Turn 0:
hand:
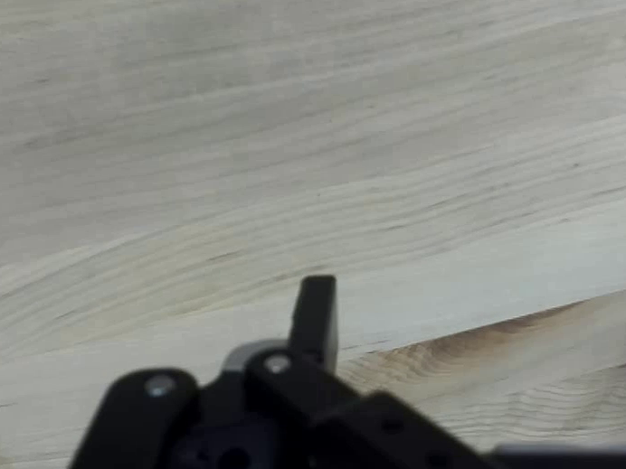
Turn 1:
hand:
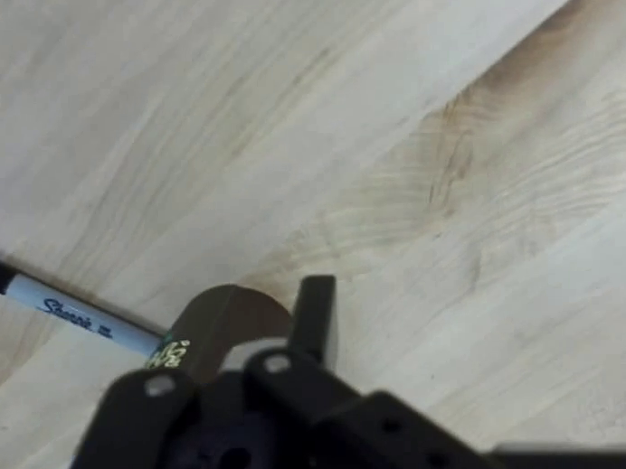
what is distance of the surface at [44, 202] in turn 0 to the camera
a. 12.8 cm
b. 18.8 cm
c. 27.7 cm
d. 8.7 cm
c. 27.7 cm
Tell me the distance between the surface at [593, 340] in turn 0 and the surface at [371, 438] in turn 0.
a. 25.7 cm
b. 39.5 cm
a. 25.7 cm
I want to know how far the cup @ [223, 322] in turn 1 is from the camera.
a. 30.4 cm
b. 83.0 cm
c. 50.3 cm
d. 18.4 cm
a. 30.4 cm
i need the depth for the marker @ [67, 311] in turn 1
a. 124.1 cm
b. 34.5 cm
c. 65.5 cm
b. 34.5 cm
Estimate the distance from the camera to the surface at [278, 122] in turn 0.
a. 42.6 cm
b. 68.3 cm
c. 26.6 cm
c. 26.6 cm
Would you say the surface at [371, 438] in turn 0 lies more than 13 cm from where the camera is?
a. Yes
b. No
b. No
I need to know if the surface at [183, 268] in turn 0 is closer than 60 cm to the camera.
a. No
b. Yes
b. Yes
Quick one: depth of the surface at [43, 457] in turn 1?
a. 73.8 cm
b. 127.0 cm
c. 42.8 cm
c. 42.8 cm
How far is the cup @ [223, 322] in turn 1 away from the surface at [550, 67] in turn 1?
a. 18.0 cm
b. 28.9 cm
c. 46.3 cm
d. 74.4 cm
a. 18.0 cm
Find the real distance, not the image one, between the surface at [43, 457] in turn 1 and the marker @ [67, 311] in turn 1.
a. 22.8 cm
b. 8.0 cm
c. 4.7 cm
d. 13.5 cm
d. 13.5 cm
